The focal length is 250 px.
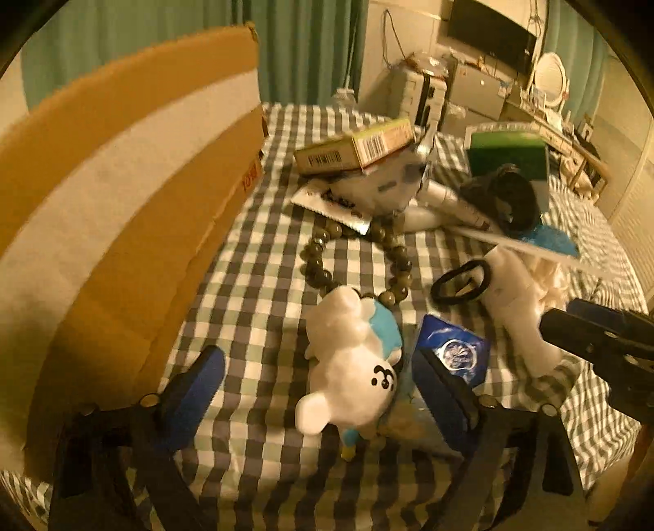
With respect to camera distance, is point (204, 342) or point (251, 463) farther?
point (204, 342)

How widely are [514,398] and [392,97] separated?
1790 millimetres

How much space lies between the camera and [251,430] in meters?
0.116

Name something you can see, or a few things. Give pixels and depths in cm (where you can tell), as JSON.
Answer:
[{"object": "big cardboard box", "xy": [122, 204], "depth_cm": 6.9}, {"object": "black hair tie", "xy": [462, 281]}, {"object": "bead bracelet", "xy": [351, 257]}, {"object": "blue tissue packet", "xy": [454, 351], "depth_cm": 12.9}, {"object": "flat yellow box", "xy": [355, 150], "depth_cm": 17.8}, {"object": "white plush toy", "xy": [351, 367], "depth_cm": 10.6}]

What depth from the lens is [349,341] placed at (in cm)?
11.2

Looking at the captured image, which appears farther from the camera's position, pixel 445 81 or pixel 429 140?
pixel 445 81

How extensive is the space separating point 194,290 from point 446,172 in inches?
11.78

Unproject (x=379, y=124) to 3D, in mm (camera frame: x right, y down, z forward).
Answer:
(60, -150, 207)

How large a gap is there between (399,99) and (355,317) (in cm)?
161.1

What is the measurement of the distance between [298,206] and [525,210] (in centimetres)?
20.1

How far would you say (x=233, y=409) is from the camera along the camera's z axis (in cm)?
12.2

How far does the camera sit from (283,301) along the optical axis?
165 mm

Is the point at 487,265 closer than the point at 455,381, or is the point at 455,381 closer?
the point at 455,381

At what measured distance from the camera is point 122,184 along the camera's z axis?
6.6 cm

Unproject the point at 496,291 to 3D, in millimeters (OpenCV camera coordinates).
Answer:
(131, 9, 151)

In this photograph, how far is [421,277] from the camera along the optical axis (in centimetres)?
18.0

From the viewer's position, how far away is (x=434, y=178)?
25.3 centimetres

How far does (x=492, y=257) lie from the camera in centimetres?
15.1
